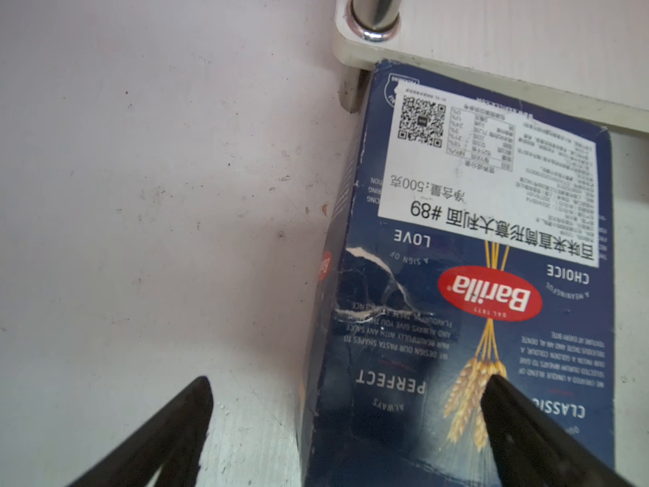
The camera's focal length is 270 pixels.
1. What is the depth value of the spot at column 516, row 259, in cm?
12.0 centimetres.
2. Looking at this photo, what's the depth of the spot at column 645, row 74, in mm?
157 millimetres.
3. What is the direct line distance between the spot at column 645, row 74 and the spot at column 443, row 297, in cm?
20.2 centimetres.
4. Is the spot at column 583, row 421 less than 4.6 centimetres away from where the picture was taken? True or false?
False.
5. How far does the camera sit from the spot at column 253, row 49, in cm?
20.8 centimetres.
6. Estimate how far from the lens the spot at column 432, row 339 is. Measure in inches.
4.5 inches.
